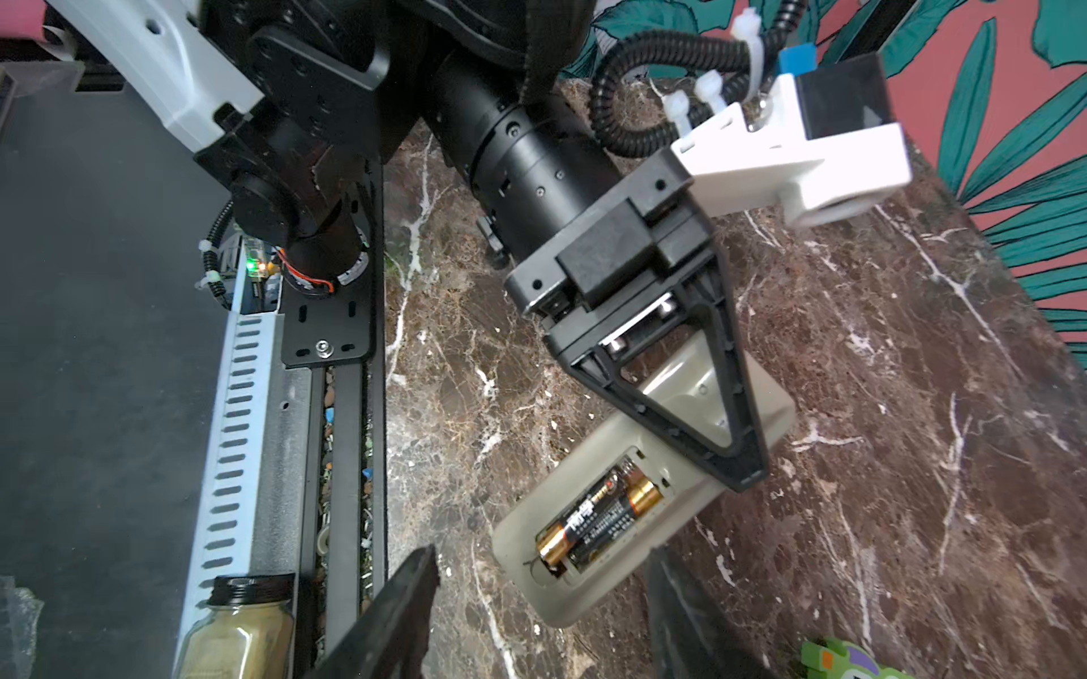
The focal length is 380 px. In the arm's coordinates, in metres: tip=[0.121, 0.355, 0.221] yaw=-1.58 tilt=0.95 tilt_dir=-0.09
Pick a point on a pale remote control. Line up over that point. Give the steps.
Pale remote control: at (587, 581)
Where the gripper would land: (516, 566)
Offset right in the picture ≈ 0.029 m
Offset up in the picture ≈ -0.006 m
Picture right, in the arm's axes = (cos(yaw), sin(yaw)) = (cos(-1.58), sin(-1.58)) = (-0.009, -1.000)
Picture up, in the arm's axes = (-sin(yaw), cos(yaw)) = (1.000, -0.009)
Move = offset right × picture right + offset up × picture up = 0.029 × (-0.009, -1.000) + (-0.006) × (1.000, -0.009) = (-0.006, -0.029) m
Goal = tip + move = (0.121, 0.355) + (-0.006, -0.029) = (0.115, 0.326) m
Length of the move = √((-0.006)² + (-0.029)²) = 0.030 m
Lined up to begin with (within 0.02 m)? 0.030 ≥ 0.02, so no
